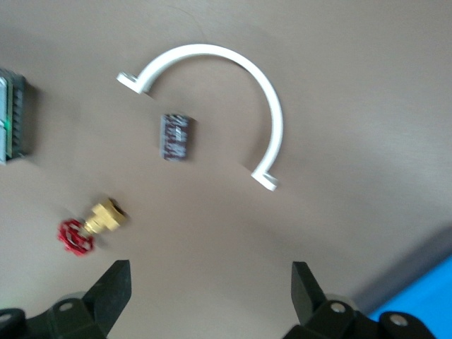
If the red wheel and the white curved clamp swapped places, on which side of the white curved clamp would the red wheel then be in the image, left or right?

Right.

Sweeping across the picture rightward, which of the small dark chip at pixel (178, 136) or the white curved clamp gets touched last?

The white curved clamp.

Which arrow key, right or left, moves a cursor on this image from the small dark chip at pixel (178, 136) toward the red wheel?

Left.

